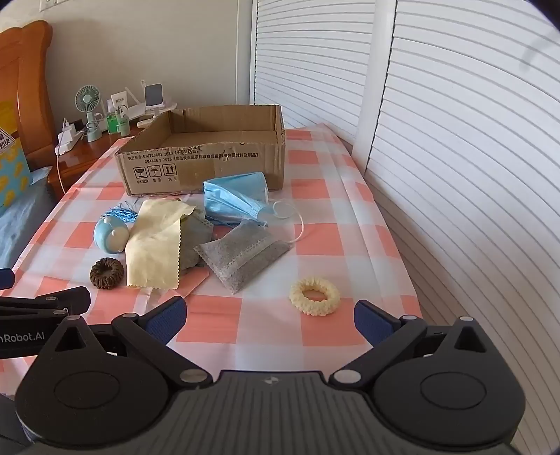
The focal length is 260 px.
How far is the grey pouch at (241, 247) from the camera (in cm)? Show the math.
Real size ≈ 5.4 cm
Opposite edges: (229, 232), (261, 271)
Apparent size = √((261 - 229)² + (271 - 232)²) = 50 px
Distance from the camera = focal length · real size / apparent size = 260 · 5.4 / 50 = 28.1 cm
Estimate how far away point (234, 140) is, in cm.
49.3
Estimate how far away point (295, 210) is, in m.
0.348
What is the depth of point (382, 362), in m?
0.065
